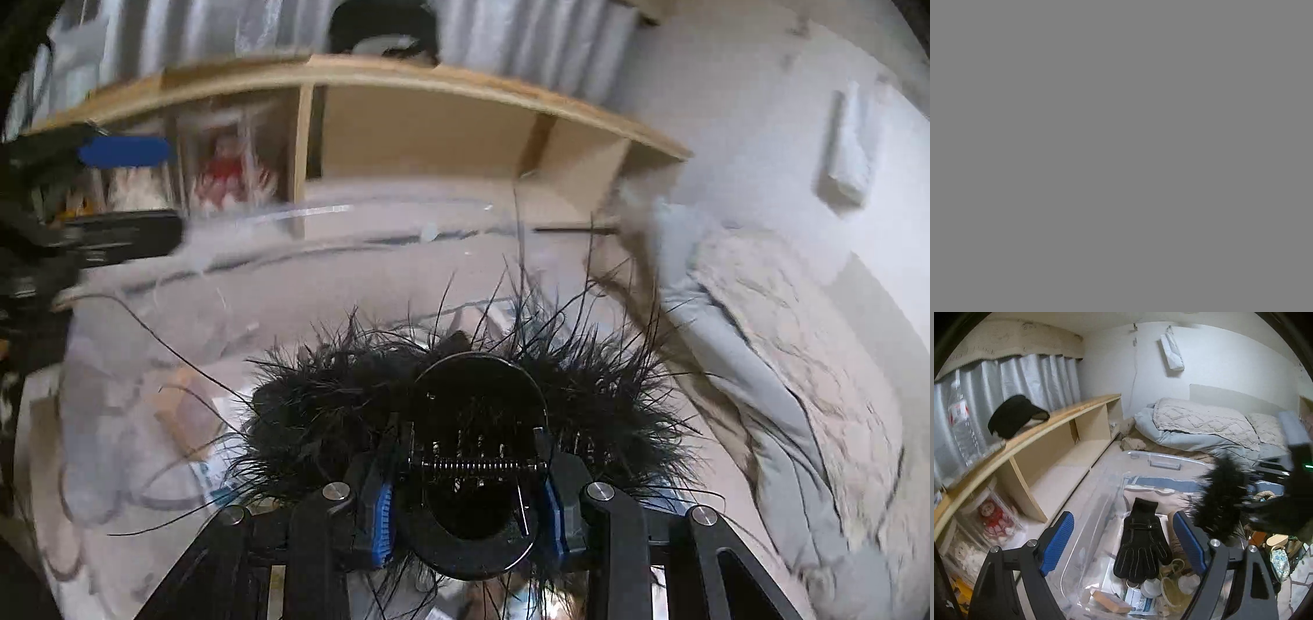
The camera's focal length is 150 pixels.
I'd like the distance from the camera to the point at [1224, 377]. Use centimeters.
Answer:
73 centimetres
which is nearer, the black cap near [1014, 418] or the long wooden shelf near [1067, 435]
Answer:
The black cap
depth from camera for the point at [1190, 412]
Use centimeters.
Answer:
71 centimetres
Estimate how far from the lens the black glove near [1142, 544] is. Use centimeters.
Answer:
34 centimetres
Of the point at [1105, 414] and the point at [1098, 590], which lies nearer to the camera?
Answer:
The point at [1098, 590]
